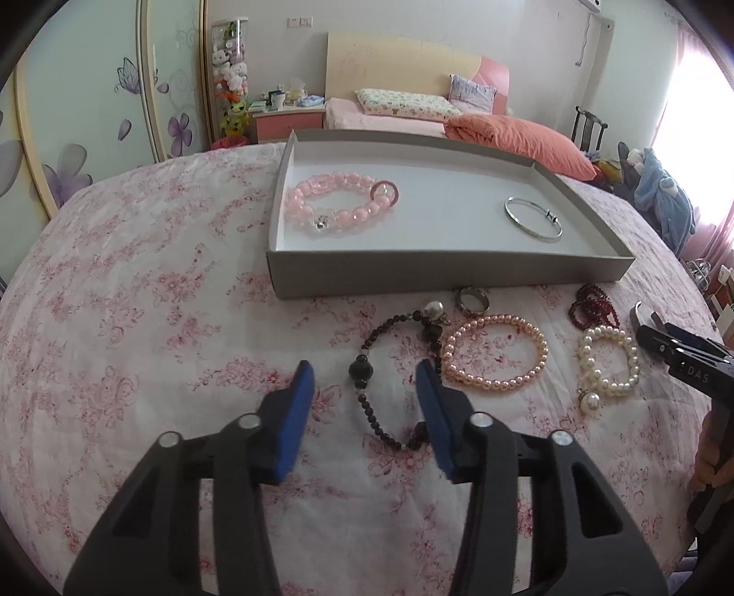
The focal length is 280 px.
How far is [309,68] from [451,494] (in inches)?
88.65

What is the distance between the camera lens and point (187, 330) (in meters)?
0.135

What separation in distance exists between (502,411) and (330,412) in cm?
8.5

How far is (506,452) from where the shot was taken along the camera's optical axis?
0.061m

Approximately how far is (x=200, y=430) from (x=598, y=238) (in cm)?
38.1

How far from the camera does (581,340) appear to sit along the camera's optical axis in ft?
0.503

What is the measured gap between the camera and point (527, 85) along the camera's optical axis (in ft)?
5.551

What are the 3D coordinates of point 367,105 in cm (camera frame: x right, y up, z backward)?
(0.7, 117.1, -141.5)

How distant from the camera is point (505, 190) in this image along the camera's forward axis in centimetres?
28.3

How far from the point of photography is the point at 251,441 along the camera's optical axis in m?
0.067

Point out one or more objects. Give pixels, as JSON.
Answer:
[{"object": "pink bead bracelet", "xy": [367, 211]}, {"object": "black bead bracelet", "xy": [359, 370]}, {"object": "white pearl bracelet", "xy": [592, 335]}, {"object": "pink pearl bracelet", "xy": [496, 321]}, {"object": "metal ring", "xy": [473, 300]}, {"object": "thin silver bangle", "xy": [532, 232]}]

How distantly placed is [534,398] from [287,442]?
0.129 metres

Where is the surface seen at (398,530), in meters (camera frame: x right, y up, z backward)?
(0.013, -0.095, -0.086)

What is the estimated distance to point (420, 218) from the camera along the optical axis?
219 millimetres

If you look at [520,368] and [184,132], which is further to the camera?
[184,132]

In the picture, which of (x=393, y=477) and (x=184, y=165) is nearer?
(x=393, y=477)

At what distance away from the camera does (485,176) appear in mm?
298
